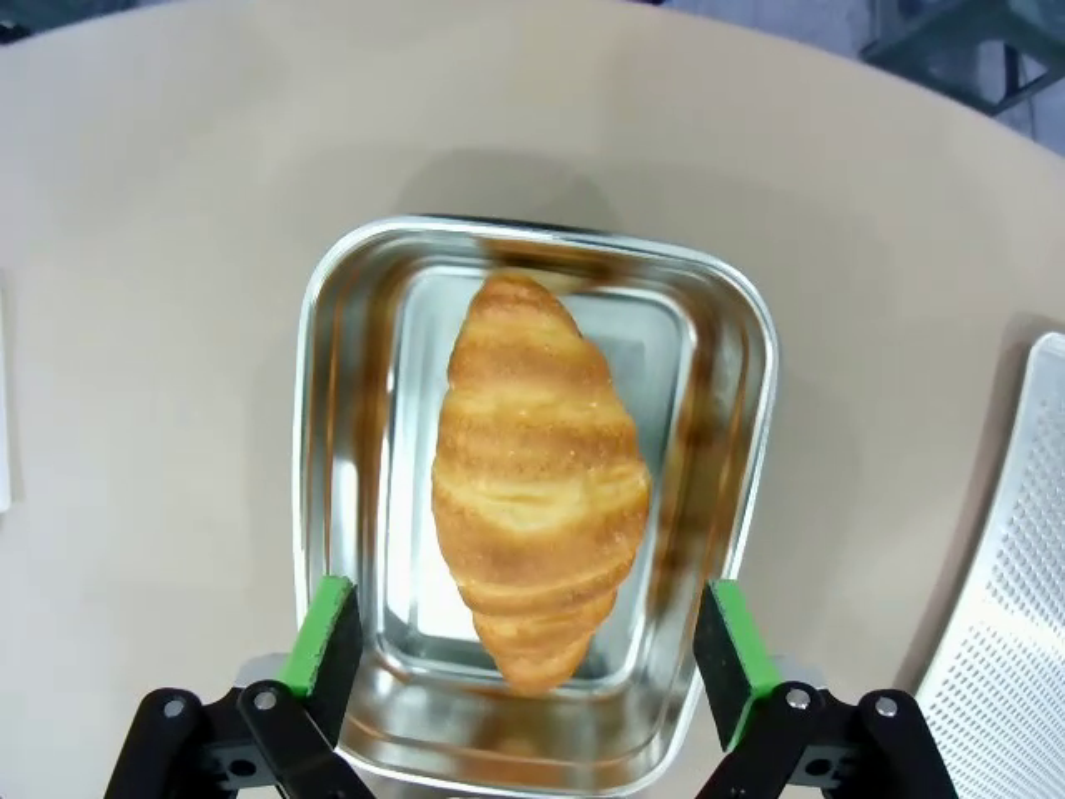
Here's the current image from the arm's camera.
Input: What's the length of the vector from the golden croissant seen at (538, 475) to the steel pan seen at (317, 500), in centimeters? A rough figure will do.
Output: roughly 7 cm
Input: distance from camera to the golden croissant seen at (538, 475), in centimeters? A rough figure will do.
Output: Depth: 17 cm.
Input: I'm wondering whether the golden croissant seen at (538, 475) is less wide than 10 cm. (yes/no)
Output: Yes.
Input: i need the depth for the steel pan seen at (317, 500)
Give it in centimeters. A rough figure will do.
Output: Around 17 cm.
